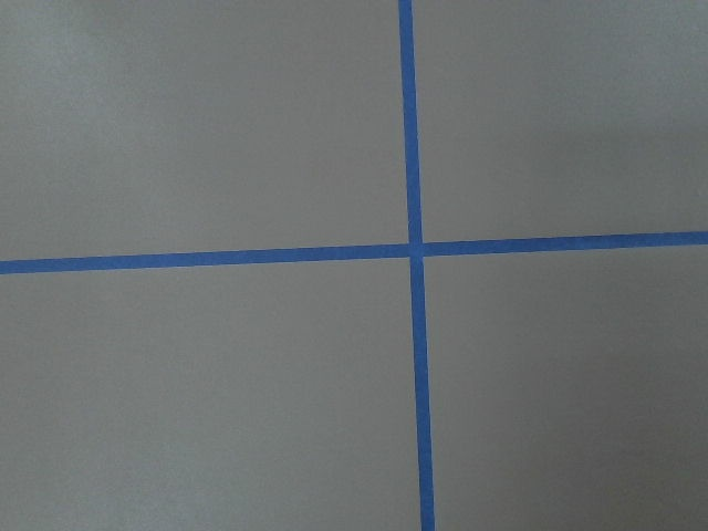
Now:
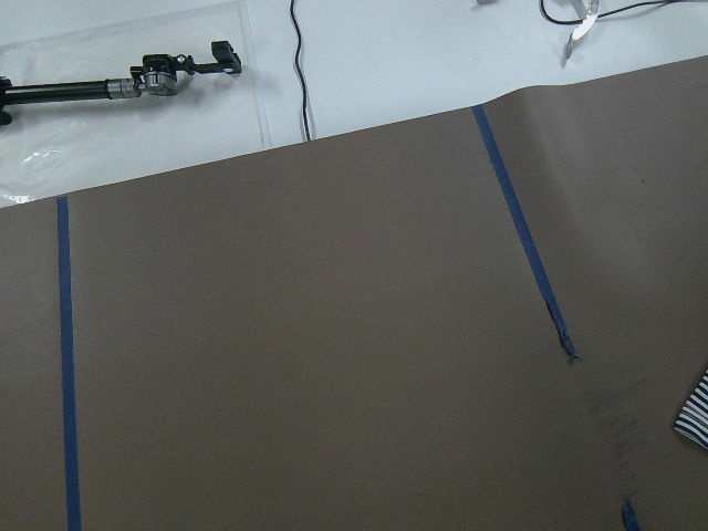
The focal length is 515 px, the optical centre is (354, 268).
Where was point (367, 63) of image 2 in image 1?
out of view
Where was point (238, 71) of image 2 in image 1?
out of view
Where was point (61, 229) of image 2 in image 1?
out of view
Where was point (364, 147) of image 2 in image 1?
out of view
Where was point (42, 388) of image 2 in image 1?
out of view
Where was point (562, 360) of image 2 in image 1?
out of view
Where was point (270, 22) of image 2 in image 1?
out of view
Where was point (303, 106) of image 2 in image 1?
out of view
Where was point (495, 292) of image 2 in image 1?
out of view
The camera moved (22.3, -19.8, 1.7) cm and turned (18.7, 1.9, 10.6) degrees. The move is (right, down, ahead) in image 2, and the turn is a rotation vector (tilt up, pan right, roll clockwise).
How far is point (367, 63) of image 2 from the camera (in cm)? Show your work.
Match in image 1: out of view, so can't triangulate
Depth by eye ≈ 64.7 cm
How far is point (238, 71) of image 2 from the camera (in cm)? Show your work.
Match in image 1: out of view, so can't triangulate
Depth by eye ≈ 63.9 cm
